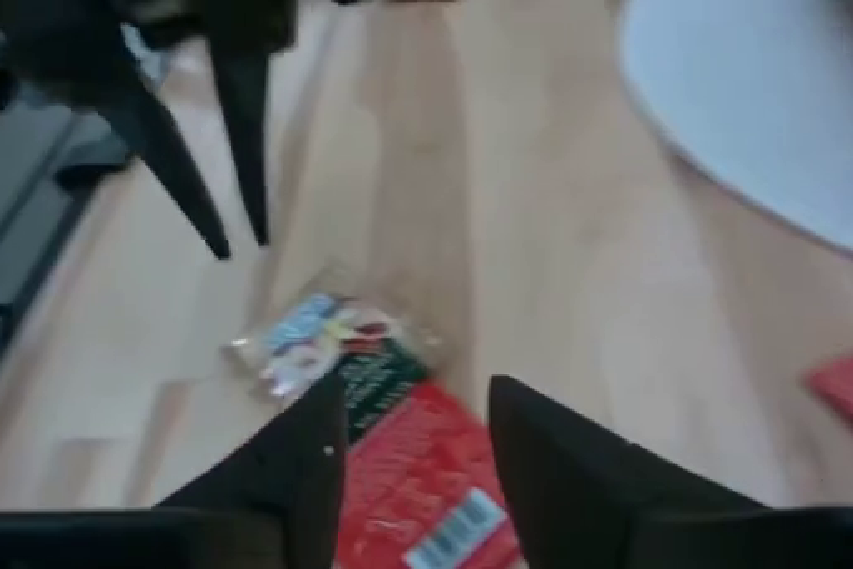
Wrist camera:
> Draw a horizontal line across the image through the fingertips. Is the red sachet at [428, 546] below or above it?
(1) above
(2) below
(2) below
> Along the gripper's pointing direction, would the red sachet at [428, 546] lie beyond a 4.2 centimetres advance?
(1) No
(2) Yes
(1) No
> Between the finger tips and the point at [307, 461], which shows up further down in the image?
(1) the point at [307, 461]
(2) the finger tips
(1) the point at [307, 461]
